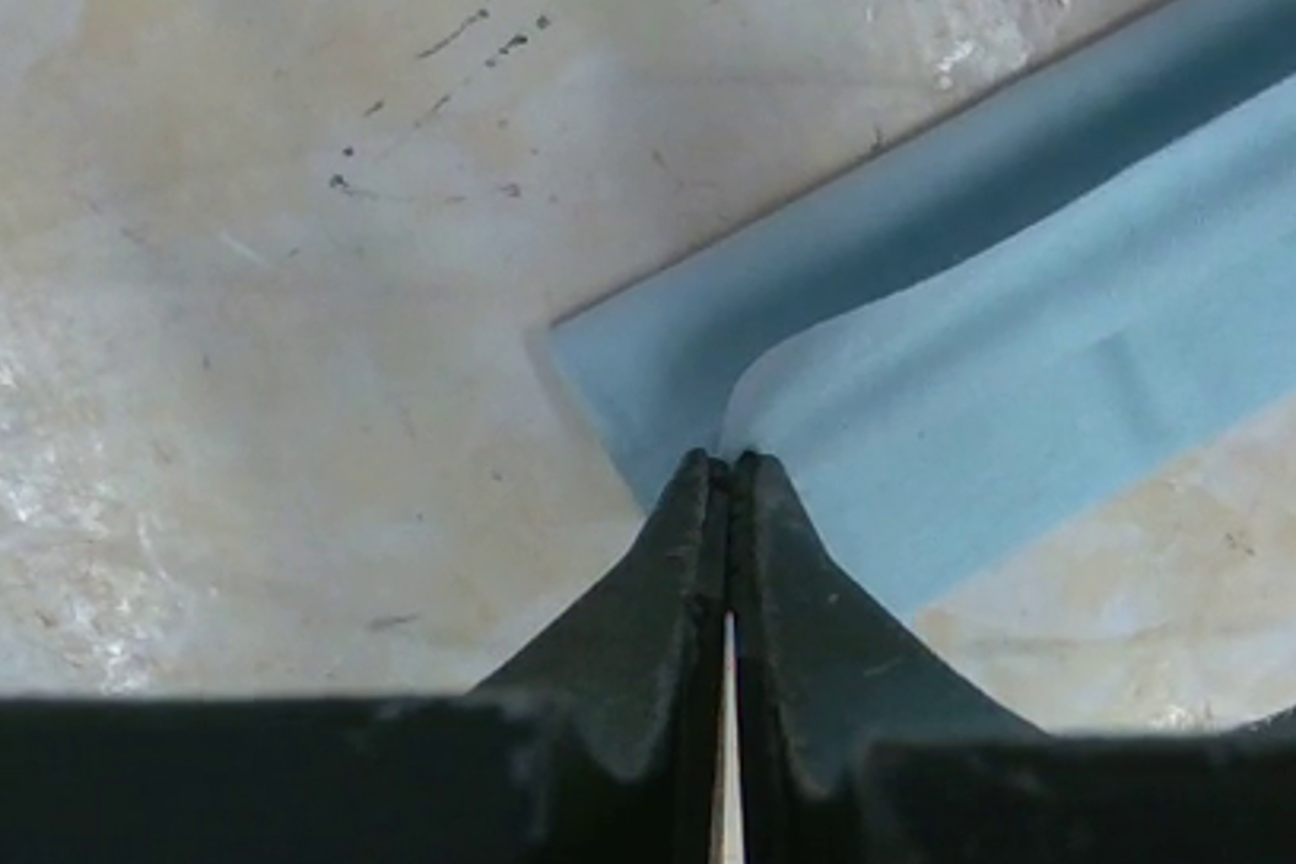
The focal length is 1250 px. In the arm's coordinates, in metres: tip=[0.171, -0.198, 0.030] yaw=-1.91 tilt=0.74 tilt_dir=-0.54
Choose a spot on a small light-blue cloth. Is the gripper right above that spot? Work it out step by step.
Small light-blue cloth: at (1062, 287)
Where the gripper would land: (712, 450)
Offset right in the image ≈ 0.047 m
Offset up in the image ≈ 0.021 m
Image right, in the arm's axes = (cos(yaw), sin(yaw)) = (cos(-1.91), sin(-1.91)) = (-0.333, -0.943)
Image up, in the arm's axes = (-sin(yaw), cos(yaw)) = (0.943, -0.333)
Move = offset right × image right + offset up × image up = 0.047 × (-0.333, -0.943) + 0.021 × (0.943, -0.333) = (0.004, -0.051) m
Goal = tip + move = (0.171, -0.198) + (0.004, -0.051) = (0.175, -0.249) m
Distance to move = √(0.004² + (-0.051)²) = 0.051 m
Lined up (within 0.02 m)? 0.051 ≥ 0.02, so no
